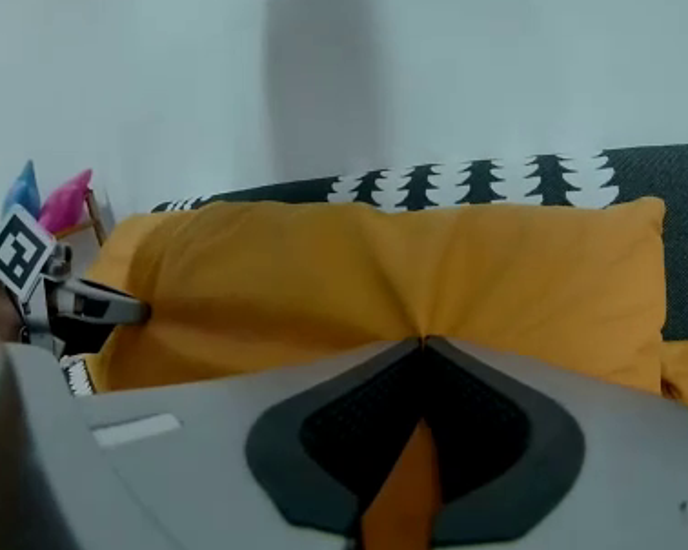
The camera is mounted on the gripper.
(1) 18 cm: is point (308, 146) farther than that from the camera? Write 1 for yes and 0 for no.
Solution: 1
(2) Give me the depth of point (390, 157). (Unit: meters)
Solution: roughly 0.306 m
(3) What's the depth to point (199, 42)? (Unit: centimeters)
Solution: roughly 44.8 cm
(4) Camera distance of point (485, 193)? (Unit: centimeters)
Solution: roughly 21.4 cm
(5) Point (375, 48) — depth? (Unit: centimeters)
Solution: roughly 25.0 cm
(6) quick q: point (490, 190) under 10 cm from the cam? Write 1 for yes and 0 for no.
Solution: 0
